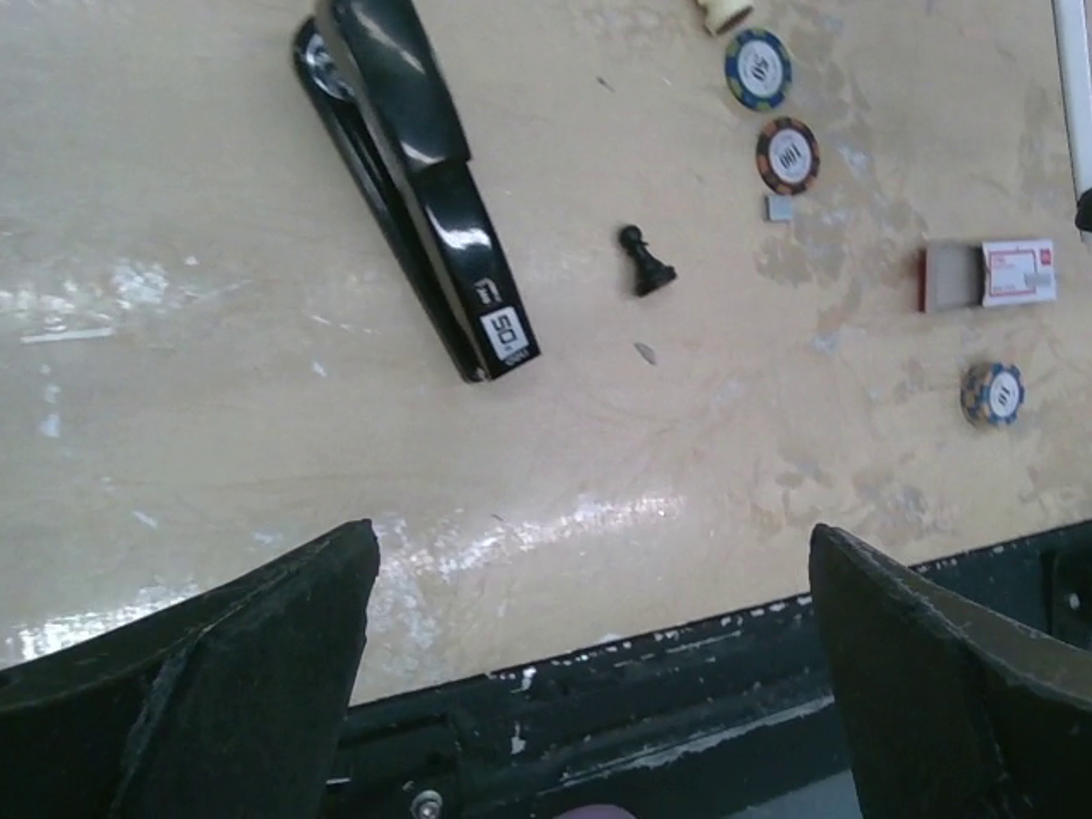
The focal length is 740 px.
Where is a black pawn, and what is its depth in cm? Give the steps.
Pixel: (644, 263)
Opposite edges: (638, 228), (657, 288)
Apparent size = √((657 − 638)² + (288 − 228)²) = 63 px
True size ≈ 3.0 cm
Distance from the camera = focal length × true size / apparent size = 740 × 3.0 / 63 = 35.2 cm
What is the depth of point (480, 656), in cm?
33.3
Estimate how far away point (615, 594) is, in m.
0.361
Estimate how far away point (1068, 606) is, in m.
0.508
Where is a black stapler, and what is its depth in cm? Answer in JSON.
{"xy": [417, 171], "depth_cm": 24.7}
